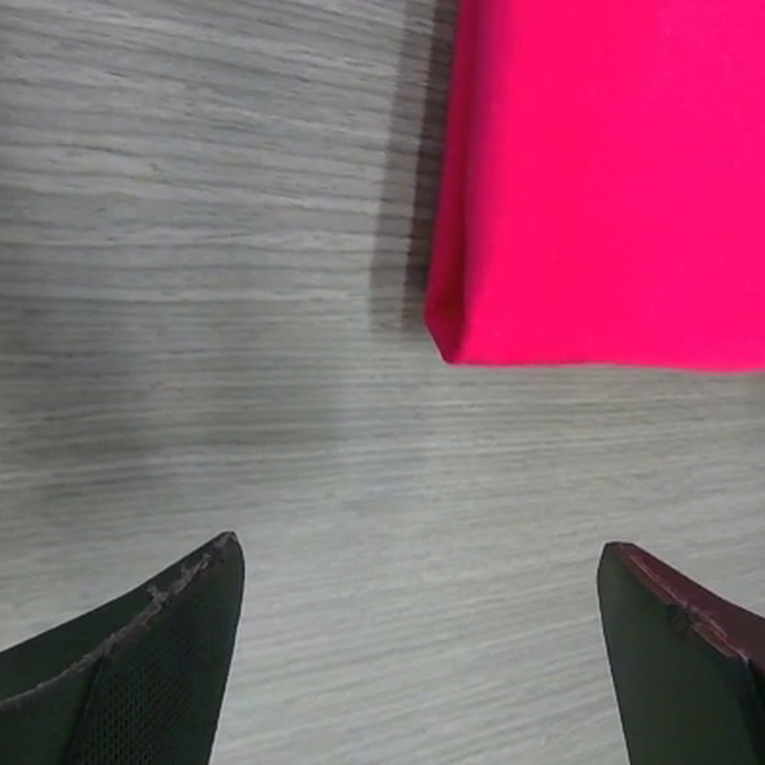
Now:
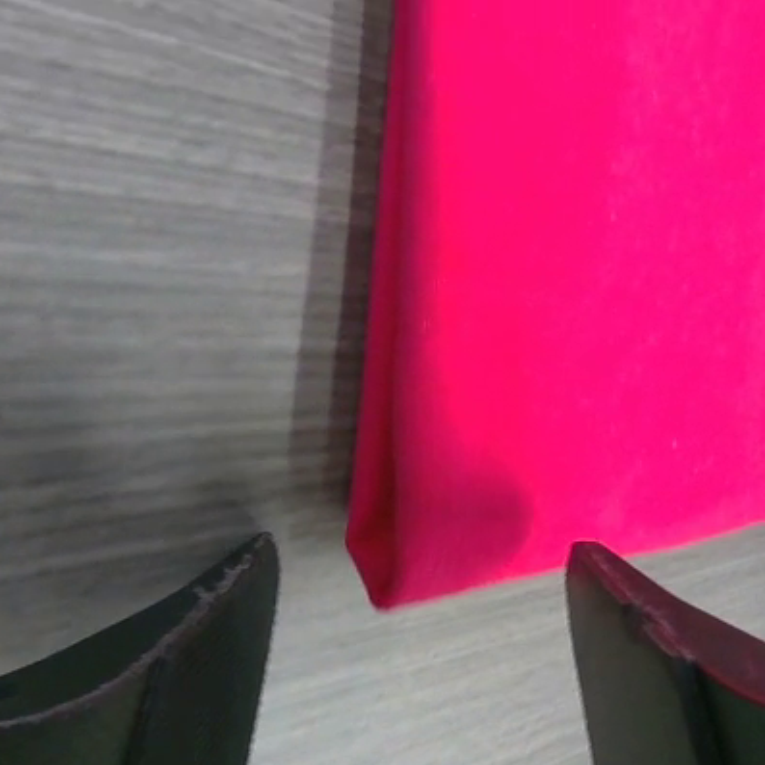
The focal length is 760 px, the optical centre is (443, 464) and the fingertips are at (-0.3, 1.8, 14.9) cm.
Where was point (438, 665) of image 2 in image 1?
[499, 454]
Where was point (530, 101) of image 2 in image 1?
out of view
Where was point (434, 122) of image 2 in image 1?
out of view
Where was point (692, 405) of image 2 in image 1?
[739, 234]
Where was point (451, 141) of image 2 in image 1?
out of view
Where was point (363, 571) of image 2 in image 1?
[437, 337]
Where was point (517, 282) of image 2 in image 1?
[575, 89]
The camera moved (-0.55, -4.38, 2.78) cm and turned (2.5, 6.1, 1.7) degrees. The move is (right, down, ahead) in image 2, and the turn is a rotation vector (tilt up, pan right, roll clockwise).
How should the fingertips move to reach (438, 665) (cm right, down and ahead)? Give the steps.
Same point in image 1: (499, 454)
Lens distortion: small
Without the rotation = (499, 454) rotated by (-2.5, -6.1, -1.7) degrees = (418, 487)
Parallax in y = 487 - 665 = -178 px
Pixels from centre = 487 - 464 = 23 px
Depth = (focal length · move down - pixels from centre · move ahead) / parallax = (760 · (-4.38) - 23 · 2.78) / (-178) = (-3328.8 - 63.94) / (-178) = -3392.74 / (-178) = 19.1 cm
Right of the camera = (x - centre x) · depth / focal length = (438 - 443) · 19.1 / 760 = -0.1 cm
Down from the camera = (y - centre y) · depth / focal length = (665 - 464) · 19.1 / 760 = 5.1 cm
From the fingertips = (right, down, depth) - fingertips = (-0.1, 5.1, 19.1) - (-0.3, 1.8, 14.9) = (0.2, 3.3, 4.2) cm
Is that point where the fingertips would close? no
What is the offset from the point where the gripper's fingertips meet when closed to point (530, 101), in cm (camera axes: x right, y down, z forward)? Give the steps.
Same point in image 1: out of view, so can't triangulate
Estimated depth ≈ 14.9 cm
Right of the camera = (x - centre x) · depth / focal length = (530 - 443) · 14.9 / 760 = 1.7 cm
Down from the camera = (y - centre y) · depth / focal length = (101 - 464) · 14.9 / 760 = -7.1 cm
From the fingertips = (right, down, depth) - fingertips = (1.7, -7.1, 14.9) - (-0.3, 1.8, 14.9) = (2.0, -8.9, 0.0) cm
Is that point where the fingertips would close? no
